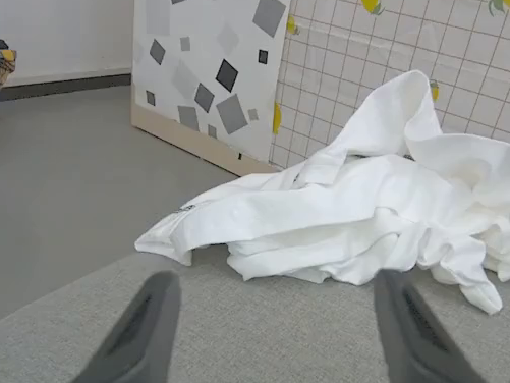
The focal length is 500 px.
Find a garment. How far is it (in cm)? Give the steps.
Position in the image: (460, 212)
Edge pixels: (356, 284), (383, 84)
Apparent size = √((383 - 356)² + (284 - 84)²) = 202 px
True size ≈ 14.9 cm
Distance = focal length × true size / apparent size = 500 × 14.9 / 202 = 36.9 cm
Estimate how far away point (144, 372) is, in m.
0.09
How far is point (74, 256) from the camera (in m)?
1.02
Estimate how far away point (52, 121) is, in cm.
161.9
